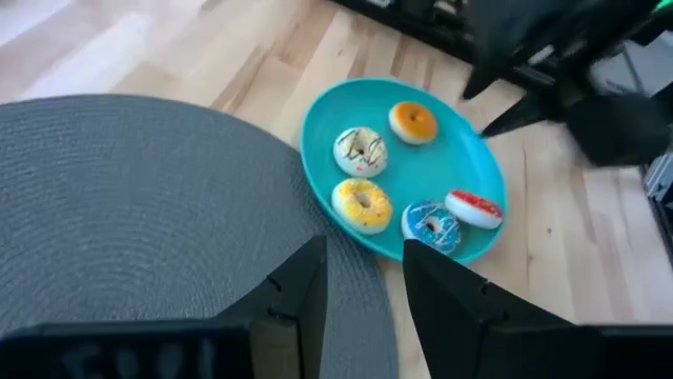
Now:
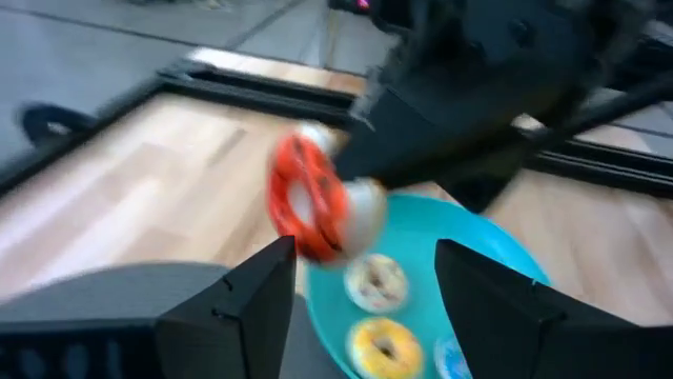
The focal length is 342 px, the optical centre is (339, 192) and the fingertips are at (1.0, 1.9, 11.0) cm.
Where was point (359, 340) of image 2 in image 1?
[343, 191]
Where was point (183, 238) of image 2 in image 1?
[179, 79]
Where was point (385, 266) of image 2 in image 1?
[369, 139]
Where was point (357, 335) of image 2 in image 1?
[342, 187]
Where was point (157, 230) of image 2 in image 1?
[150, 65]
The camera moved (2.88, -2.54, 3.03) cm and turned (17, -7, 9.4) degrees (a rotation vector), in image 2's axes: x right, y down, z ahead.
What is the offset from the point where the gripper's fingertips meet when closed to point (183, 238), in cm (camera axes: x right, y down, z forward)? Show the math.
In image 1: (179, 79)
Lens distortion: small
With the camera's turn undone = (179, 79) rotated by (-17, 7, -9.4) degrees = (226, 208)
Shift in x = 226 - 183 = 43 px
Pixels from centre = 226 - 339 = -113 px
Depth = (focal length × move right - pixels from centre × move ahead) / shift = (342 × 2.88 - (-113) × 3.03) / 43 = (984.96 - (-342.39)) / 43 = 1327.35 / 43 = 30.9 cm
Right of the camera = (x - centre x) × depth / focal length = (183 - 339) × 30.9 / 342 = -14.1 cm
Down from the camera = (y - centre y) × depth / focal length = (238 - 192) × 30.9 / 342 = 4.2 cm
Offset = (right, down, depth) - fingertips = (-14.1, 4.2, 30.9) - (1.0, 1.9, 11.0) = (-15.1, 2.3, 19.9) cm
Would closing now pinch that exact spot? no
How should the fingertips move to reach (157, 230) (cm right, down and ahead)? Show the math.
In image 1: (150, 65)
Lens distortion: small
With the camera's turn undone = (150, 65) rotated by (-17, 7, -9.4) degrees = (201, 201)
Shift in x = 201 - 157 = 44 px
Pixels from centre = 201 - 339 = -138 px
Depth = (focal length × move right - pixels from centre × move ahead) / shift = (342 × 2.88 - (-138) × 3.03) / 44 = (984.96 - (-418.14)) / 44 = 1403.1 / 44 = 31.9 cm
Right of the camera ≈ -17.2 cm
Down from the camera ≈ 3.5 cm
Offset = (right, down, depth) - fingertips = (-17.2, 3.5, 31.9) - (1.0, 1.9, 11.0) = (-18.2, 1.6, 20.9) cm
Would closing now pinch that exact spot? no
